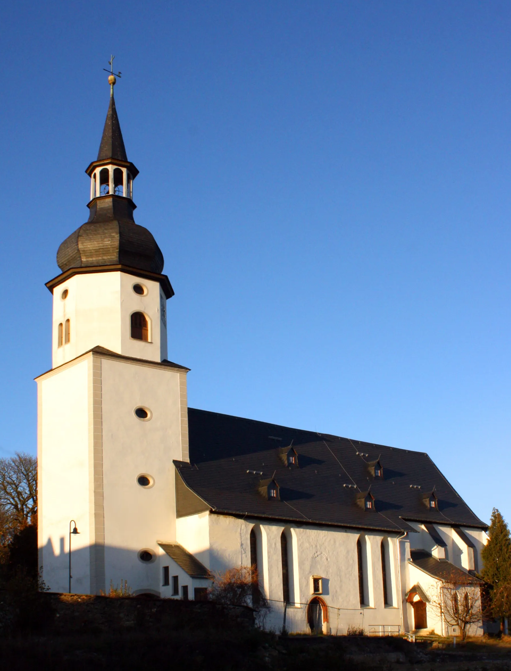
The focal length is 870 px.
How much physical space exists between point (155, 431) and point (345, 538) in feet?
30.8

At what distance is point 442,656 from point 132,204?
21.5m

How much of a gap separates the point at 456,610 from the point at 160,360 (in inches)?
632

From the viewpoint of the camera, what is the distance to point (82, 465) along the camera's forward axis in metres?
31.9

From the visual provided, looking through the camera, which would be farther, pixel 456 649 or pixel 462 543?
pixel 462 543

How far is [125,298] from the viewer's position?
34.4 metres

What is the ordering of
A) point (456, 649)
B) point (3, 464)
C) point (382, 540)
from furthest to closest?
point (3, 464), point (382, 540), point (456, 649)

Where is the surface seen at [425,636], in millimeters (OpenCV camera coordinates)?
(7166, 12666, 36363)

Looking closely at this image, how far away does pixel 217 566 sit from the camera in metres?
31.4

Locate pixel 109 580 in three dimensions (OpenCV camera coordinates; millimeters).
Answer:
(-5094, 8585, 30241)

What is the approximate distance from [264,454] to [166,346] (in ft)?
23.1

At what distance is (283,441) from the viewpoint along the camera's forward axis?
41.4 meters

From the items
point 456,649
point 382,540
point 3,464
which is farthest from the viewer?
point 3,464

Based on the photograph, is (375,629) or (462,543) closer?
(375,629)

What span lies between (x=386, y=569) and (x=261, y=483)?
7.24 m

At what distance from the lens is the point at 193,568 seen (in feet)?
101

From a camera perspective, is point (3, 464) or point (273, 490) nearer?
point (273, 490)

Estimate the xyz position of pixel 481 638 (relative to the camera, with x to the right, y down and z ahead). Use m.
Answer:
(9.49, 12.75, 36.33)

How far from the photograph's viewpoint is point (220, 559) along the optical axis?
31621 millimetres

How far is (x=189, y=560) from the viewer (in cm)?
3153

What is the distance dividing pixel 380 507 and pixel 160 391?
41.7ft

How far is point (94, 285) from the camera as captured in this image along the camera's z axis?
34416mm

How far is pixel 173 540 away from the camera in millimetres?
32825
